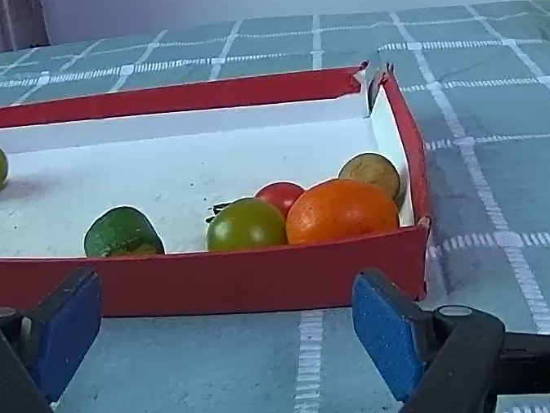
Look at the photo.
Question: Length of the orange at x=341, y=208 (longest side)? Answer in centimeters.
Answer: A ruler laid along the orange at x=341, y=208 would read about 4.2 cm.

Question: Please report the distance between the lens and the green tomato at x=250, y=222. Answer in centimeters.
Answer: The green tomato at x=250, y=222 lies at roughly 24.7 cm from the camera.

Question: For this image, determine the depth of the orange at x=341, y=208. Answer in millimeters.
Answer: The orange at x=341, y=208 lies at roughly 230 mm from the camera.

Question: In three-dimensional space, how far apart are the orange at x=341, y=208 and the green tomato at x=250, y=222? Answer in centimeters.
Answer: The orange at x=341, y=208 and the green tomato at x=250, y=222 are 3.9 cm apart.

